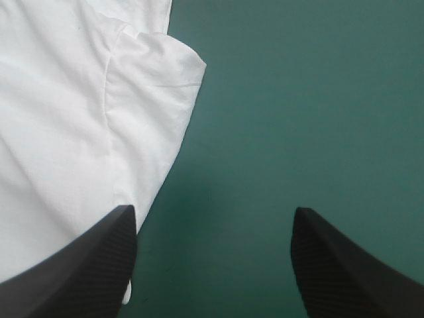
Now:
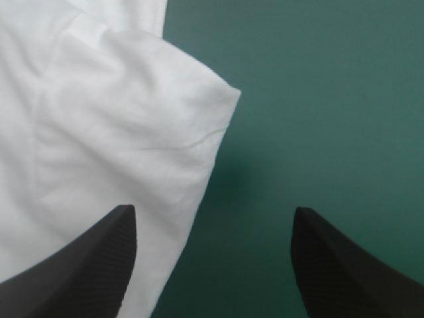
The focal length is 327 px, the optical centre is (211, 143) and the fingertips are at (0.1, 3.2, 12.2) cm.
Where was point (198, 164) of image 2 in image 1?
[185, 99]
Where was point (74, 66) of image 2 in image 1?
[123, 48]
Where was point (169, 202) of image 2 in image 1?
[171, 117]
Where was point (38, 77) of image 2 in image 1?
[109, 51]
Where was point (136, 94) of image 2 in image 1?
[155, 57]
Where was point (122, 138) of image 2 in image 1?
[148, 78]
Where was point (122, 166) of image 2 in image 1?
[148, 93]
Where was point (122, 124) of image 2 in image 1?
[148, 71]
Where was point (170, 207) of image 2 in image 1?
[171, 120]
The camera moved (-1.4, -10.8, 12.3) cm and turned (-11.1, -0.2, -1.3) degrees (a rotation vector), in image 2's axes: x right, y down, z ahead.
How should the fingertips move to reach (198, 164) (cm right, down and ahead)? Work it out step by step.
In image 1: (185, 99)
Lens distortion: small
With the camera's turn undone = (185, 99) rotated by (11.1, 0.2, 1.3) degrees = (187, 31)
Parallax in y = 31 - 164 = -133 px
Pixels from centre = 31 - 143 = -112 px
Depth = (focal length · move down - pixels from centre · move ahead) / parallax = (327 · (-10.8) - (-112) · 12.3) / (-133) = (-3531.6 - (-1377.6)) / (-133) = -2154 / (-133) = 16.2 cm
Right of the camera = (x - centre x) · depth / focal length = (198 - 211) · 16.2 / 327 = -0.6 cm
Down from the camera = (y - centre y) · depth / focal length = (164 - 143) · 16.2 / 327 = 1.0 cm
From the fingertips = (right, down, depth) - fingertips = (-0.6, 1.0, 16.2) - (0.1, 3.2, 12.2) = (-0.7, -2.2, 4.0) cm
Between the fingers? no
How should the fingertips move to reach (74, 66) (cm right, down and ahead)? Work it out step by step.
In image 1: (123, 48)
Lens distortion: small
With the camera's turn undone = (123, 48) rotated by (11.1, 0.2, 1.3) degrees = (120, -28)
Parallax in y = -28 - 66 = -94 px
Pixels from centre = -28 - 143 = -171 px
Depth = (focal length · move down - pixels from centre · move ahead) / parallax = (327 · (-10.8) - (-171) · 12.3) / (-94) = (-3531.6 - (-2103.3)) / (-94) = -1428.3 / (-94) = 15.2 cm
Right of the camera = (x - centre x) · depth / focal length = (74 - 211) · 15.2 / 327 = -6.4 cm
Down from the camera = (y - centre y) · depth / focal length = (66 - 143) · 15.2 / 327 = -3.6 cm
From the fingertips = (right, down, depth) - fingertips = (-6.4, -3.6, 15.2) - (0.1, 3.2, 12.2) = (-6.5, -6.8, 3.0) cm
Between the fingers? no
